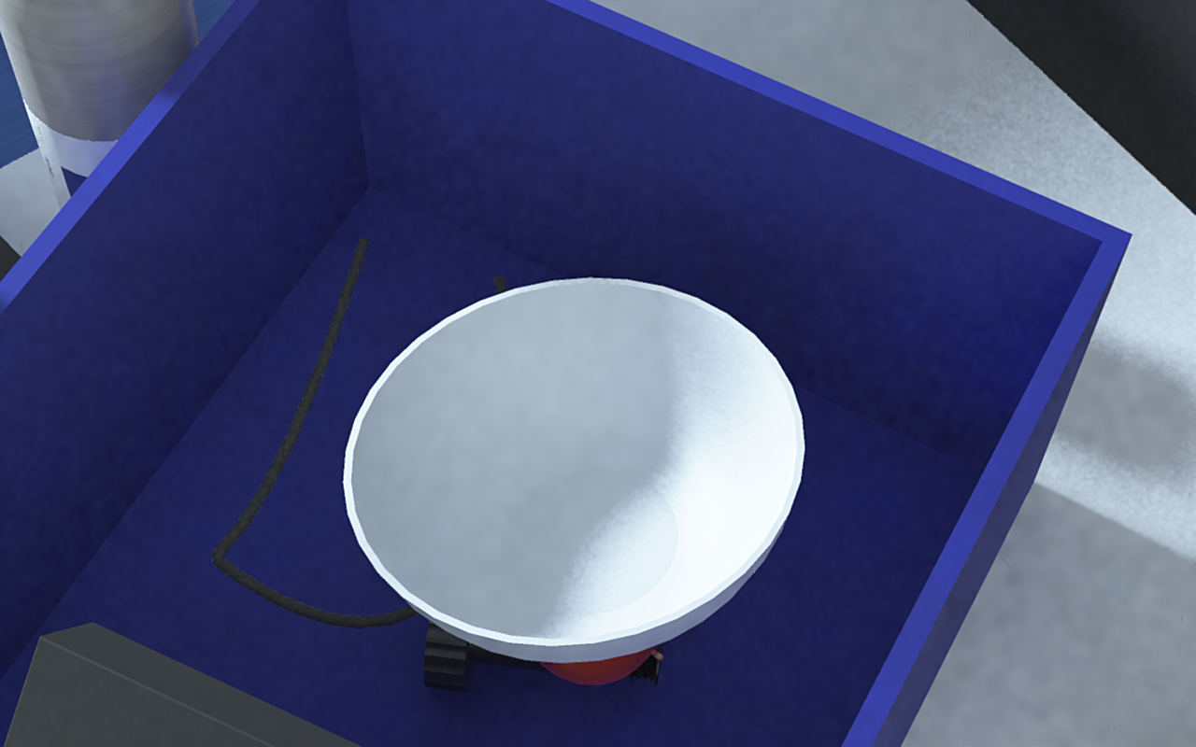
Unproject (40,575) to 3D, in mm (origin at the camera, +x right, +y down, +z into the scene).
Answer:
(-263, 96, 1026)

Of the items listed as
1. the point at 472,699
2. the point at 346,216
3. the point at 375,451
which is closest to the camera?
the point at 375,451

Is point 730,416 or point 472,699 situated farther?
point 472,699

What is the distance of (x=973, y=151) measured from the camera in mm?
1212

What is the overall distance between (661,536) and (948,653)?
0.689 feet

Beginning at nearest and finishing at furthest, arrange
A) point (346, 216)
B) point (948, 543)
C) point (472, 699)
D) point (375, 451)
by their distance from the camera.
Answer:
point (948, 543) < point (375, 451) < point (472, 699) < point (346, 216)

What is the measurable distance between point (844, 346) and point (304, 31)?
0.305 metres

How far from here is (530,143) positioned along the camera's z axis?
107.5 cm

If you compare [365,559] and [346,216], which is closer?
[365,559]

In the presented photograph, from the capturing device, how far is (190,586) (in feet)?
3.487

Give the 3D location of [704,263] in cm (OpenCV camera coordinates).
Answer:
(5.3, -5.5, 108.1)

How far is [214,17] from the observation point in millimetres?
1633

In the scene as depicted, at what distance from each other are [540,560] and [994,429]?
10.68 inches

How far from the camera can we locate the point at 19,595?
1.014m

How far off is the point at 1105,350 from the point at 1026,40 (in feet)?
0.919

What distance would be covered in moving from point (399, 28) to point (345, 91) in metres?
0.064

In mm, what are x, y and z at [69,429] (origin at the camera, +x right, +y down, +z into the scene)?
(-240, 25, 987)

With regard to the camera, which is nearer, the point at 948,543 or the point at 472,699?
the point at 948,543

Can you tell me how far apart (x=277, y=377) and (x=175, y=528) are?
0.324ft

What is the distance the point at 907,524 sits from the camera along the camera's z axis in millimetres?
1087

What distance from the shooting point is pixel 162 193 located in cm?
96.9

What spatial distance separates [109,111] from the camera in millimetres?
995

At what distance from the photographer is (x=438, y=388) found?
0.930m
